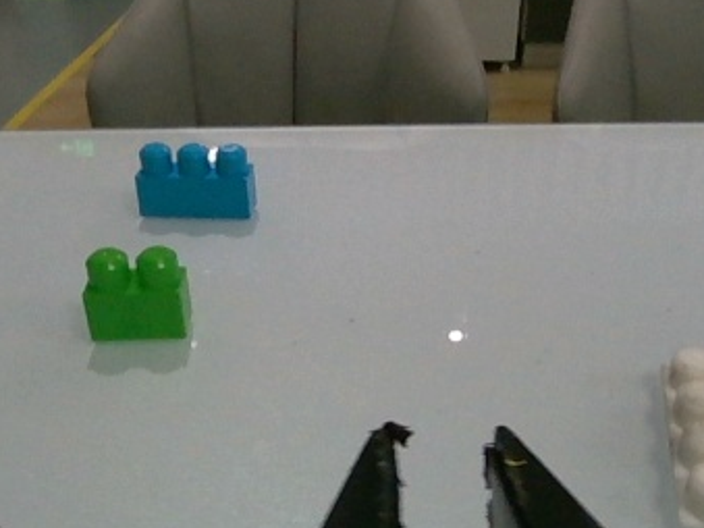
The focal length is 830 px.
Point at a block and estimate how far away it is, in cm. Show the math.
Location: (194, 186)
Edges: (135, 179), (254, 182)
Span in pixels = √((254 − 135)² + (182 − 179)²) = 119 px
True span ≈ 9.9 cm
Depth = focal length × true span / span in pixels = 830 × 9.9 / 119 = 69.1 cm
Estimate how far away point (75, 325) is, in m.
0.571
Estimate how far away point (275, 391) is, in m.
0.506
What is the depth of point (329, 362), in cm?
53.2
